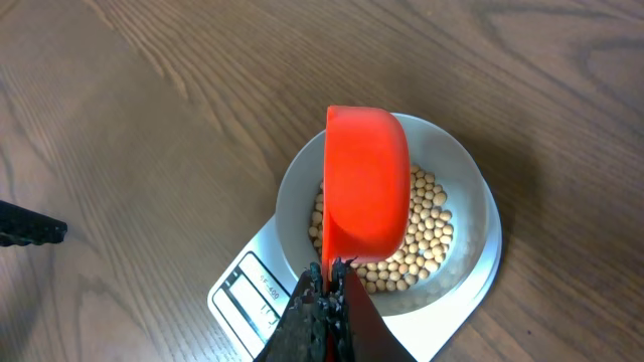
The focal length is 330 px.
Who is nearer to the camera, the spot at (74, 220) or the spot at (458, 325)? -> spot at (458, 325)
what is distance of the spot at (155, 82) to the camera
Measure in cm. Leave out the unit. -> 41
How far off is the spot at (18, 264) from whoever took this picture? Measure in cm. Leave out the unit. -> 37
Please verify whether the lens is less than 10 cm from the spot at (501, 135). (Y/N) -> N
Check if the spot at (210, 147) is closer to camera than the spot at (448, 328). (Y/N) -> N
